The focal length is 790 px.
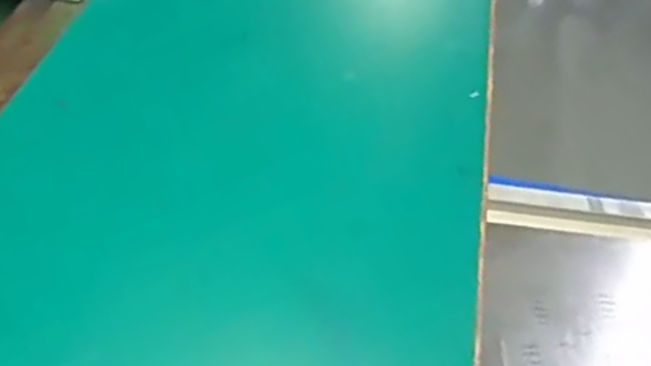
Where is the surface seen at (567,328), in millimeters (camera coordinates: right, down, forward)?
(261, 156, 889)

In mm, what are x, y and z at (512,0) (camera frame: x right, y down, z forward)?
(536, -527, 2274)

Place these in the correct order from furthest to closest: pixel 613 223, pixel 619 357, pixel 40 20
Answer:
pixel 613 223, pixel 619 357, pixel 40 20

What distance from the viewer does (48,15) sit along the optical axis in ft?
1.873

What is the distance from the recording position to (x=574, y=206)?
1.019 meters

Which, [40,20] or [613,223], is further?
[613,223]

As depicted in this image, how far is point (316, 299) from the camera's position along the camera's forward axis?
60.2 cm

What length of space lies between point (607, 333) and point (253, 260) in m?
0.473

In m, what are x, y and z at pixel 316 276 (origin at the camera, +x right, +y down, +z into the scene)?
(-0.007, 0.070, 0.606)

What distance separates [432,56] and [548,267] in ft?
1.300

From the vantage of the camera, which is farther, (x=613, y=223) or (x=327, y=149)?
(x=613, y=223)

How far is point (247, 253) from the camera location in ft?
1.983

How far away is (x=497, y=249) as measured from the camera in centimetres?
92.7

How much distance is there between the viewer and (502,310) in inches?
34.73

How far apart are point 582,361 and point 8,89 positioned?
650mm

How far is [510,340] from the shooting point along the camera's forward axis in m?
0.870

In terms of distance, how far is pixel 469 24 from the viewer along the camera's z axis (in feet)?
2.078

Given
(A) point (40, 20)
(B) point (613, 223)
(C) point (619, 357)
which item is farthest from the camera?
(B) point (613, 223)

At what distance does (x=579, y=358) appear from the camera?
0.871 metres

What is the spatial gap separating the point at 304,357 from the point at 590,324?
1.413 ft

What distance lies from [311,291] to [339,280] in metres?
0.023

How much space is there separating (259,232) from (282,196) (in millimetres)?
33

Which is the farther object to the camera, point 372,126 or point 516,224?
point 516,224
